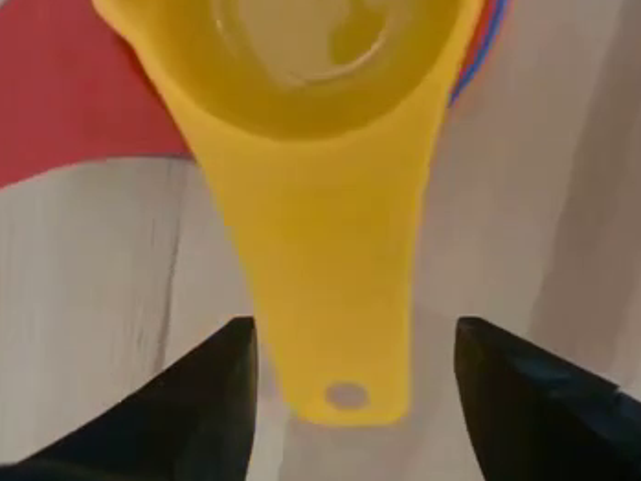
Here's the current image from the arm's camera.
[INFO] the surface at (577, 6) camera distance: 6 in
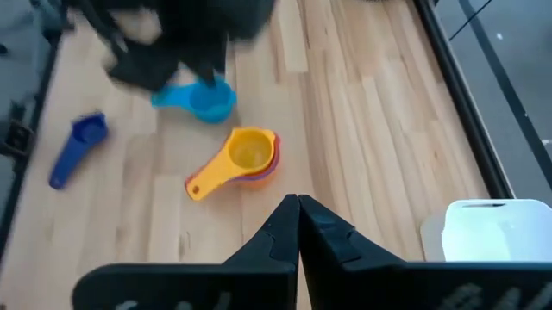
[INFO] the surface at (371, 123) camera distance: 19 in
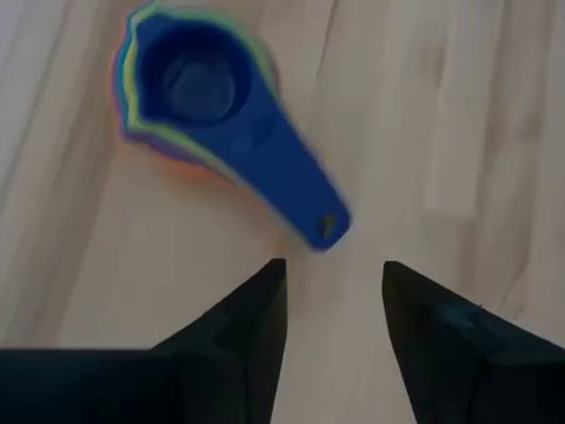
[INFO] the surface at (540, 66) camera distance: 12 in
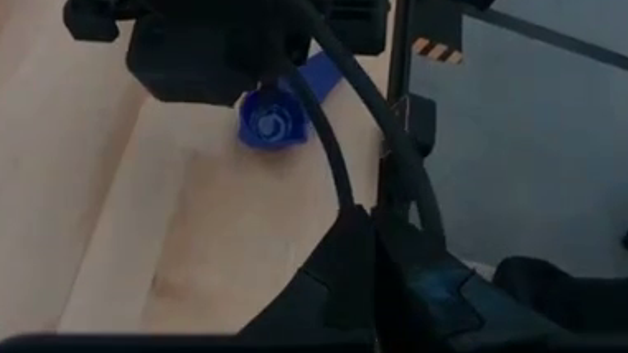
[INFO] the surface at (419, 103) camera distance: 17 in
